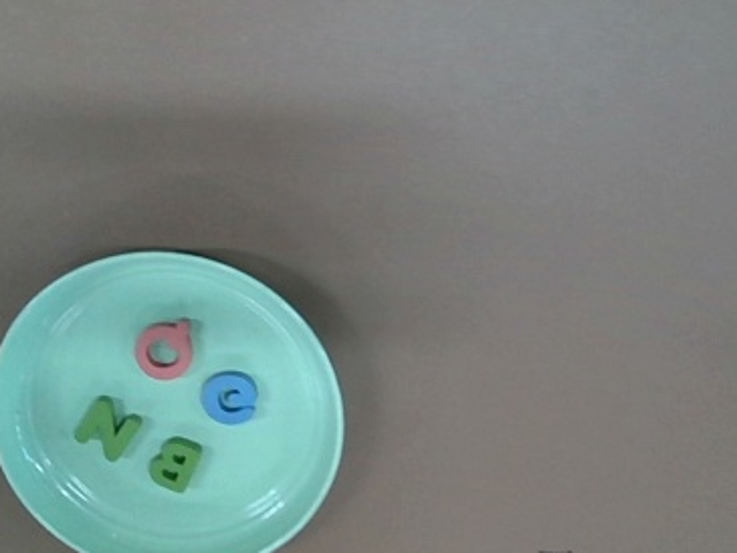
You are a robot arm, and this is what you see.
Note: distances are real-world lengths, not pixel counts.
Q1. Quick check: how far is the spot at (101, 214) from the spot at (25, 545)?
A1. They're about 21.9 cm apart.

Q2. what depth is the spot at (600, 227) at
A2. 43.6 cm.

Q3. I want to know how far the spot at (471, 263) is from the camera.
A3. Roughly 44.0 cm from the viewpoint.

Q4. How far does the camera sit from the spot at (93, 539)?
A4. It's roughly 45.9 cm from the lens.

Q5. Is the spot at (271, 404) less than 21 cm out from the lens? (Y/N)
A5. N.

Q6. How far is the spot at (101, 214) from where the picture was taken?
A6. Looks like 43.0 cm.

